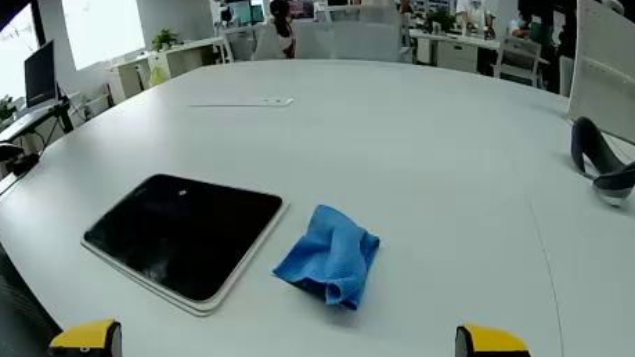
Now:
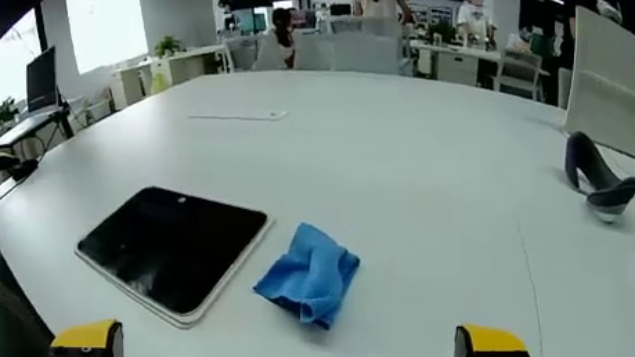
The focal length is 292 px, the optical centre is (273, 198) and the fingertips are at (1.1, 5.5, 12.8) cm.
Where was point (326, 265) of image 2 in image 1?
[348, 245]
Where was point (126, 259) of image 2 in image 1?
[134, 249]
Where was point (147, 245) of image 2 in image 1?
[156, 235]
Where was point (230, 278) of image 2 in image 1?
[247, 263]
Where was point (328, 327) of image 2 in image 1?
[355, 307]
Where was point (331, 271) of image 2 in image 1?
[353, 252]
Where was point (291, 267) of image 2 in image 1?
[311, 249]
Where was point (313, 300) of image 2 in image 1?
[339, 281]
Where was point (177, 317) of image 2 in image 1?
[194, 305]
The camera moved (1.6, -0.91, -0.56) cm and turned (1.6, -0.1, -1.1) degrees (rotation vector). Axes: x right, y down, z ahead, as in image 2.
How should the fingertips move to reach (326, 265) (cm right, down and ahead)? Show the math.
In image 1: (348, 245)
Lens distortion: small
With the camera's turn undone = (348, 245) rotated by (-1.6, 0.1, 1.1) degrees = (348, 255)
Parallax in x = 348 - 326 = 22 px
Pixels from centre = 348 - 273 = 75 px
Depth = (focal length * move right - pixels from centre * move ahead) / parallax = (292 * 1.6 - 75 * (-0.56)) / 22 = (467.2 - (-42)) / 22 = 509.2 / 22 = 23.1 cm
Right of the camera ≈ 4.4 cm
Down from the camera ≈ 5.5 cm
From the fingertips = (right, down, depth) - fingertips = (4.4, 5.5, 23.1) - (1.1, 5.5, 12.8) = (3.3, 0.0, 10.3) cm
Between the fingers? no
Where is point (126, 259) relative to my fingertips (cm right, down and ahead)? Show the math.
In image 1: (134, 249)
Lens distortion: too large to triangulate
Depth ≈ 29.8 cm
Right of the camera ≈ -16.8 cm
Down from the camera ≈ 7.0 cm
From the fingertips = (right, down, depth) - fingertips = (-16.8, 7.0, 29.8) - (1.1, 5.5, 12.8) = (-17.9, 1.5, 17.0) cm
Between the fingers? no
